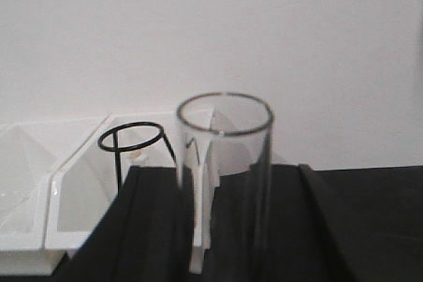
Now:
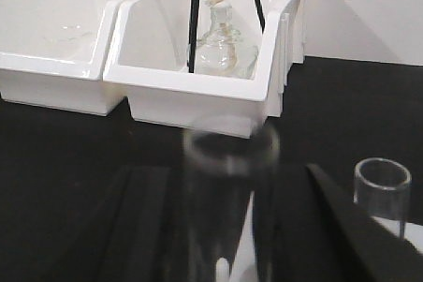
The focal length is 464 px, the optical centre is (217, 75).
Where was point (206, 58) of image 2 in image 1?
hidden
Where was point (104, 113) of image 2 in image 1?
[49, 273]
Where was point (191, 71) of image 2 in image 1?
hidden
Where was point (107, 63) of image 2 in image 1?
[47, 231]
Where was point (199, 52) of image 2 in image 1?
hidden
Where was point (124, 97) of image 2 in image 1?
[65, 253]
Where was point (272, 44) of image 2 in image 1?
hidden
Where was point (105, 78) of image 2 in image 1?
[47, 246]
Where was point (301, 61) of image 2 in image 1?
[216, 184]
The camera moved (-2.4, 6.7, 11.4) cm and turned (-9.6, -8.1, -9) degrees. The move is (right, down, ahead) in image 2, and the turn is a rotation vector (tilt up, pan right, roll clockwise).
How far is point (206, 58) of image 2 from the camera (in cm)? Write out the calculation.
Match in image 1: hidden, so can't triangulate
Estimated depth ~ 47.3 cm
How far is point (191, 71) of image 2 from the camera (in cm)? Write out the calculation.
Match in image 1: hidden, so can't triangulate
Estimated depth ~ 45.9 cm
